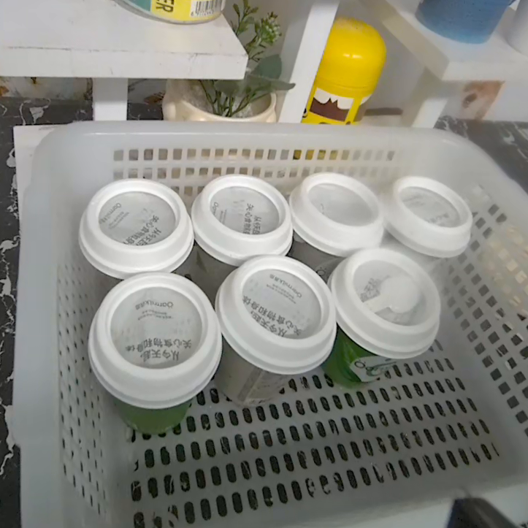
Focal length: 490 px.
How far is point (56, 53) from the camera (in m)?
0.271
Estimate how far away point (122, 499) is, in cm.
27.2
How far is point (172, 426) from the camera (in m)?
0.292
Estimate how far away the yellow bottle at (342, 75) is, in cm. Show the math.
Actual span ≈ 5.6 cm
Endpoints: (318, 67), (376, 86)
Span in pixels = √((376 − 318)² + (86 − 67)²) = 61 px
Depth = focal length × actual span ÷ span in pixels = 490 × 5.6 ÷ 61 = 45.0 cm
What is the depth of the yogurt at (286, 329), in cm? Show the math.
Actual span ≈ 6.4 cm
Endpoints: (220, 328), (336, 331)
Span in pixels = √((336 − 220)² + (331 − 328)²) = 116 px
Depth = focal length × actual span ÷ span in pixels = 490 × 6.4 ÷ 116 = 27.0 cm
